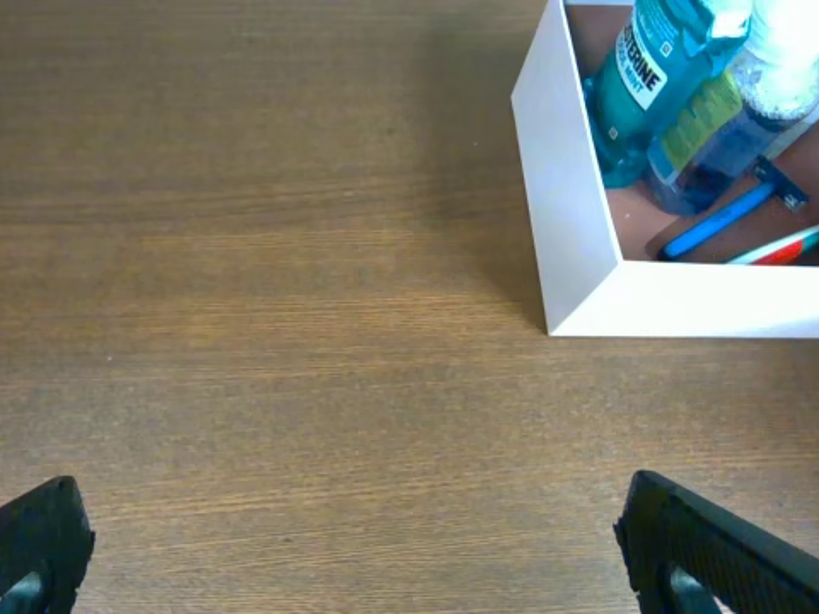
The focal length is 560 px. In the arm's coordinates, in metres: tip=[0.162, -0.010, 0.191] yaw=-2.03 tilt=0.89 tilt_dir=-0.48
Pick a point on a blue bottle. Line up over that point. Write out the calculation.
Blue bottle: pixel (683, 34)
Spot straight below the gripper: (343, 542)
Gap right in the image ≈ 0.160 m
Gap up in the image ≈ 0.226 m
Image right, in the arm's axes = (cos(yaw), sin(yaw)) = (cos(-2.03), sin(-2.03)) = (-0.443, -0.896)
Image up, in the arm's axes = (-sin(yaw), cos(yaw)) = (0.896, -0.443)
Move = gap right × image right + gap up × image up = 0.160 × (-0.443, -0.896) + 0.226 × (0.896, -0.443) = (0.132, -0.243) m
New position = tip + move = (0.162, -0.010) + (0.132, -0.243) = (0.294, -0.253) m
Length of the move = √(0.132² + (-0.243)²) = 0.277 m
Already lined up (within 0.02 m)? 0.277 ≥ 0.02, so no
